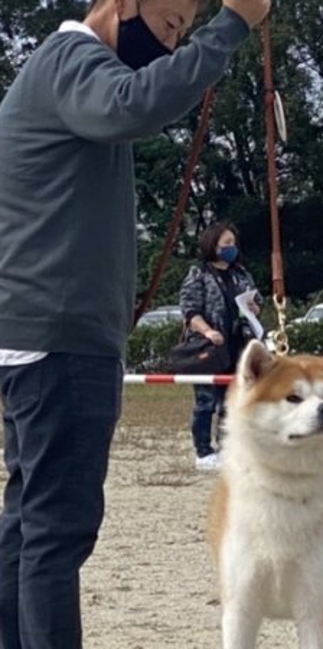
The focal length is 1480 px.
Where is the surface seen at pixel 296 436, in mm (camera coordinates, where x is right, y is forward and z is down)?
(371, 4057, 307)

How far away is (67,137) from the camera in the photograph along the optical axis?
412 cm

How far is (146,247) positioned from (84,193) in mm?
40149

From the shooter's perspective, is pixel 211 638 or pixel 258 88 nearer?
pixel 211 638

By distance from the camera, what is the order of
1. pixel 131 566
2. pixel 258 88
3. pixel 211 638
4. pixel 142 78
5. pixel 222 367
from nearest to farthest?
pixel 142 78, pixel 211 638, pixel 131 566, pixel 222 367, pixel 258 88

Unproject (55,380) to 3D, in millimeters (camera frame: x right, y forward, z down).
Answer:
(-296, 4133, 155)

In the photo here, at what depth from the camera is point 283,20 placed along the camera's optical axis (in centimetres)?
4660

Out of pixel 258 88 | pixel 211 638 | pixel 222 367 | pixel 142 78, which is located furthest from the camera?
pixel 258 88

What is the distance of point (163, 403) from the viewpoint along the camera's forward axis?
20306mm

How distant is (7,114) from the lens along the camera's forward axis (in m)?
4.28

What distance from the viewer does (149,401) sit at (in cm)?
2040

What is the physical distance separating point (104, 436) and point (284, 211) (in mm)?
43959

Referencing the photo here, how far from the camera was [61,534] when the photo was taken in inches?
163

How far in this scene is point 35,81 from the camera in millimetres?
4160

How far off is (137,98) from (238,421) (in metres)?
0.98

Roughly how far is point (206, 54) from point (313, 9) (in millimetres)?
43891

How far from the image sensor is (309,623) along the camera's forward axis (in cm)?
410

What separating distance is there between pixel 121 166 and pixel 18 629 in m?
1.42

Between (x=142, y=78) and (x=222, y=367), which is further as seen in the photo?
(x=222, y=367)

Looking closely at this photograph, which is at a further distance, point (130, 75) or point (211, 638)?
point (211, 638)

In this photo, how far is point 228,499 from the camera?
14.1ft

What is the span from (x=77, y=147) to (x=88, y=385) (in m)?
0.67

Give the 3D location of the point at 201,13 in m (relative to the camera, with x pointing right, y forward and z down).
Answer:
(0.12, 4.35, -0.91)
